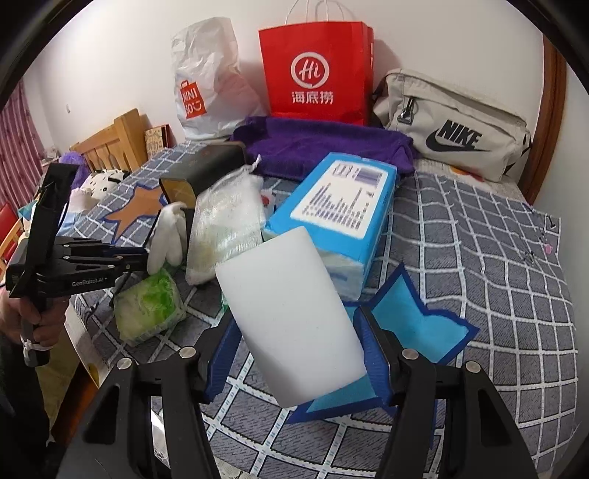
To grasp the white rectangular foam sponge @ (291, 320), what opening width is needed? Roughly 0.049 m.
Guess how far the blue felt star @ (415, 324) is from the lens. It's about 0.167 m away.
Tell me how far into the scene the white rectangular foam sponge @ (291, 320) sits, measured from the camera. 0.097 m, roughly.
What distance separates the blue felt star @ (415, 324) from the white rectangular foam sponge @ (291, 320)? Looks like 0.127 m.
